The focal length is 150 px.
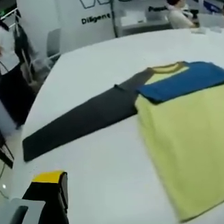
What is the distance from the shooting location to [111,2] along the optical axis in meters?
2.057

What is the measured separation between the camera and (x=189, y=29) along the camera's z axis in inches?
38.02

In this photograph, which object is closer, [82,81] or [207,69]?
[207,69]

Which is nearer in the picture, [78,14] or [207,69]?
[207,69]

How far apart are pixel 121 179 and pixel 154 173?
5.4 centimetres

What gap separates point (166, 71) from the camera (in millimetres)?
433

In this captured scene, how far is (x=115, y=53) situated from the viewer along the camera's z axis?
0.716m

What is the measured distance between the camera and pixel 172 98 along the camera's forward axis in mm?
326

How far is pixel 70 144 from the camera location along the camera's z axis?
30.6 cm

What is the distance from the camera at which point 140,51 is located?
65.6 cm

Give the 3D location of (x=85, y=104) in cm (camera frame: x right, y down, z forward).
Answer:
(-7.5, -2.1, 40.5)

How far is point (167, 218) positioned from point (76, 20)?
109.02 inches

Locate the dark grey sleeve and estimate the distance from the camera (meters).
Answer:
(78, 121), 0.356 meters

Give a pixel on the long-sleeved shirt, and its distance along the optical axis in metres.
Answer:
(204, 126), 0.239 metres

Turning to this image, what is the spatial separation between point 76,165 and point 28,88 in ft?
7.420

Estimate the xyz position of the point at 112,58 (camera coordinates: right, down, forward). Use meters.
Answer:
(-0.004, -0.243, 0.646)

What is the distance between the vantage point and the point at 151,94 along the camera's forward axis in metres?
0.352

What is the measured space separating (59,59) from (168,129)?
0.920 m

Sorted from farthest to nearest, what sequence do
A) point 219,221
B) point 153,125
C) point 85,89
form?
point 85,89, point 153,125, point 219,221
